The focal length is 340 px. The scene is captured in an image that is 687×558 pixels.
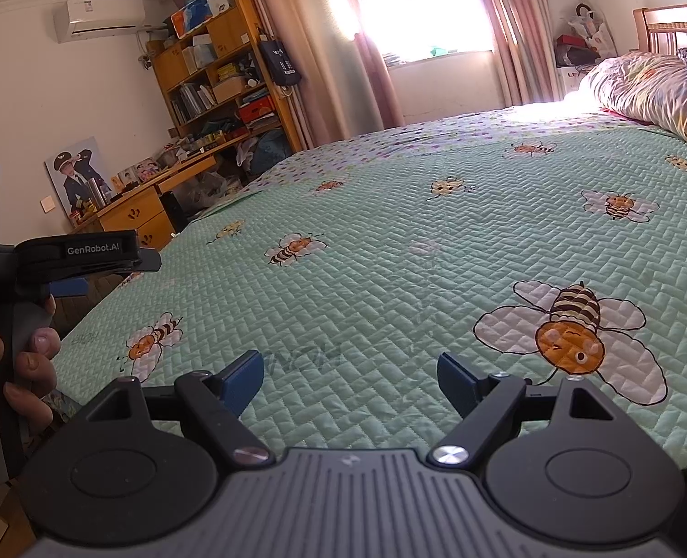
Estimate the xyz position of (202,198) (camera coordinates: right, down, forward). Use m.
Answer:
(-1.024, -0.580, 2.279)

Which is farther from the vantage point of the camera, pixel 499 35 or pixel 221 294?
pixel 499 35

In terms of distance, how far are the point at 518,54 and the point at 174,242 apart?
8.092ft

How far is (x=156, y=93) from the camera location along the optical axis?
221.1cm

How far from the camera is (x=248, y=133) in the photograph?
2.347m

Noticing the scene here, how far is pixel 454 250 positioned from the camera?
447mm

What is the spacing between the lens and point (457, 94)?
7.278 ft

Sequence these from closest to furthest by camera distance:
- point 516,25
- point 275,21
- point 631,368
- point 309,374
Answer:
point 631,368, point 309,374, point 516,25, point 275,21

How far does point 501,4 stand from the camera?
162.7 centimetres

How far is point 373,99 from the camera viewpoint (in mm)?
2263

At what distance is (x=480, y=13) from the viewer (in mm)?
2011

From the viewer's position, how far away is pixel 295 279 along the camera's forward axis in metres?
0.517

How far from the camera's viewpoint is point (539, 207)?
0.470 metres

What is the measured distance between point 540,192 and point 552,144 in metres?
0.360

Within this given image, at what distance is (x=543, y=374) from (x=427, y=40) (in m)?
3.175

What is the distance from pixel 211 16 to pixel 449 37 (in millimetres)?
2014

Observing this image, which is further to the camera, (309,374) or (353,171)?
(353,171)

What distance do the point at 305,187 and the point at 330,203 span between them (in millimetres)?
299

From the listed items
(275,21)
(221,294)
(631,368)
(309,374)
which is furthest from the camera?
(275,21)

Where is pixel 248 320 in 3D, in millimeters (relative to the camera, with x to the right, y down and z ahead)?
(-130, 57, 454)

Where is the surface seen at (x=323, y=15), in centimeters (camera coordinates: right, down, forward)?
(-16.5, -198.0, 199.1)

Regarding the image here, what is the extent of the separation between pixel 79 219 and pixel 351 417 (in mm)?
2066
